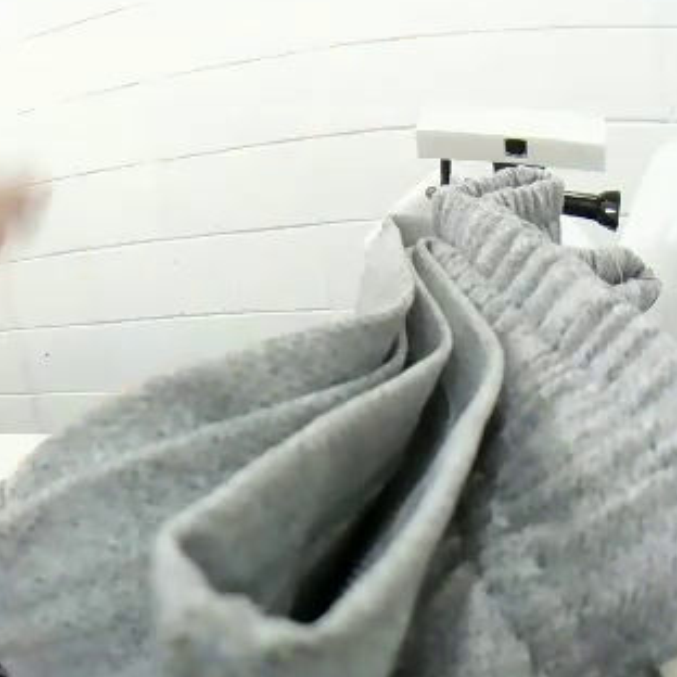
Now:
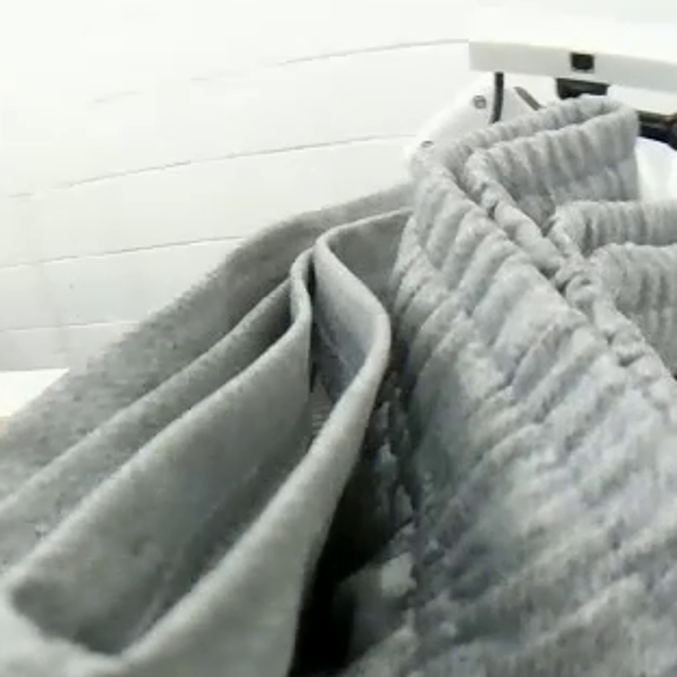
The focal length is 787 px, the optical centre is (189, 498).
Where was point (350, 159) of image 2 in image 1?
[319, 241]
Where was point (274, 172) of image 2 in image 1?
[245, 252]
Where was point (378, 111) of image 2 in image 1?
[348, 195]
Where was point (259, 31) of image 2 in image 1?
[237, 112]
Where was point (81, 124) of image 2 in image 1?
[61, 196]
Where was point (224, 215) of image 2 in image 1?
[195, 293]
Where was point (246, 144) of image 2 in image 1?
[219, 223]
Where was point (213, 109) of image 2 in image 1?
[189, 187]
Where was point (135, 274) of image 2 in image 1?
[106, 347]
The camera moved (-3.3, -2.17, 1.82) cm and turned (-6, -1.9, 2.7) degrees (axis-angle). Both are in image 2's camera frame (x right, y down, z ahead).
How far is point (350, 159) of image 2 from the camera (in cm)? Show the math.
Same point in image 1: (319, 241)
Lens distortion: too large to triangulate
Depth ≈ 147.7 cm
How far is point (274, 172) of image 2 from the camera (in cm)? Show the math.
Same point in image 1: (245, 252)
Lens distortion: too large to triangulate
Depth ≈ 155.9 cm
